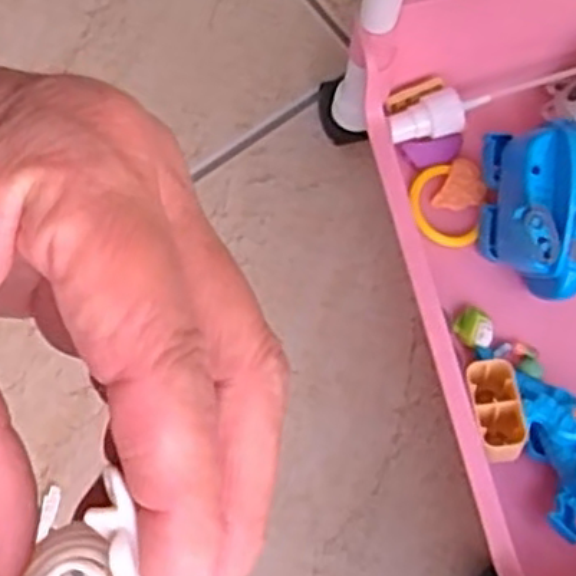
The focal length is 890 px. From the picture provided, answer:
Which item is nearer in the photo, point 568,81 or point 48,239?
point 48,239

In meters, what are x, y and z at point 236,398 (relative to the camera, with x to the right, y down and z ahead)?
(-0.009, 0.020, 0.159)

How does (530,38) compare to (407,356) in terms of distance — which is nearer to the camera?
(530,38)

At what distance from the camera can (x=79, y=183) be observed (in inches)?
5.54

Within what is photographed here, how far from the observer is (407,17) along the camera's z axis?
16.12 inches

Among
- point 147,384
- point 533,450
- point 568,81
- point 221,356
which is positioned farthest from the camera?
point 568,81

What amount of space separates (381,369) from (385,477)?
0.057m

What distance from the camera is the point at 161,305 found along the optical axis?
0.460 feet

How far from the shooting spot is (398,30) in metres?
0.415

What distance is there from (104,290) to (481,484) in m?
0.275

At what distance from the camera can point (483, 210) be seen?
0.447m

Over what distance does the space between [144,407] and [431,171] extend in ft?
1.123

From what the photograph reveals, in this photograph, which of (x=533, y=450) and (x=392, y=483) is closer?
(x=533, y=450)

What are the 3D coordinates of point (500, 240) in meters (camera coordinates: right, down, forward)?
(0.103, -0.023, 0.441)

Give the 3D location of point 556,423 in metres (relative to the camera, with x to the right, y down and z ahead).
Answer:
(0.118, 0.060, 0.402)

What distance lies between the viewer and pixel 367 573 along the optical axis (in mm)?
462

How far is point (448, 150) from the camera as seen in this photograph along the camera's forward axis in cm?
45.9

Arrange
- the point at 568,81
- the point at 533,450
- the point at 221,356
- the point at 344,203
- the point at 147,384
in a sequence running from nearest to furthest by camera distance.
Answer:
the point at 147,384, the point at 221,356, the point at 533,450, the point at 568,81, the point at 344,203

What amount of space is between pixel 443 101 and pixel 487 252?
0.078 metres

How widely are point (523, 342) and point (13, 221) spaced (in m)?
0.341

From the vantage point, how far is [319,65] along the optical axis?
1.749 feet

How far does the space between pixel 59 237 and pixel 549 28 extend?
36.1 cm

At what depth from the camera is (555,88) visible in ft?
1.533
